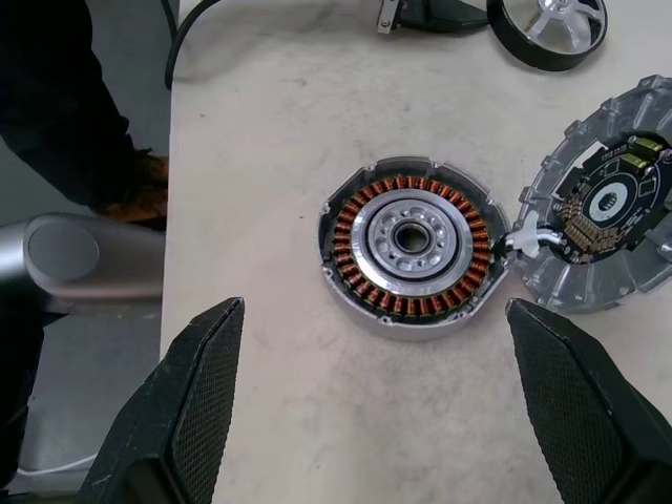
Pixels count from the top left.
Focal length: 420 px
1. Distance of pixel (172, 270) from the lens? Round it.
about 0.22 m
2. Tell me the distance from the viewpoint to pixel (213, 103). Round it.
about 0.27 m
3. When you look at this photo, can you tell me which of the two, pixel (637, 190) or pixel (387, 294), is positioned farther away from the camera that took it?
pixel (387, 294)
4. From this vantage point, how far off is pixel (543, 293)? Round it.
about 0.16 m
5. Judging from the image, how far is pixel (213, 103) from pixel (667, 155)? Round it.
about 0.24 m
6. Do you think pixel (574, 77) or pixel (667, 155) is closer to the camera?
pixel (667, 155)
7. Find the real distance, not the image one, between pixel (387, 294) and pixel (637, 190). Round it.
about 0.10 m
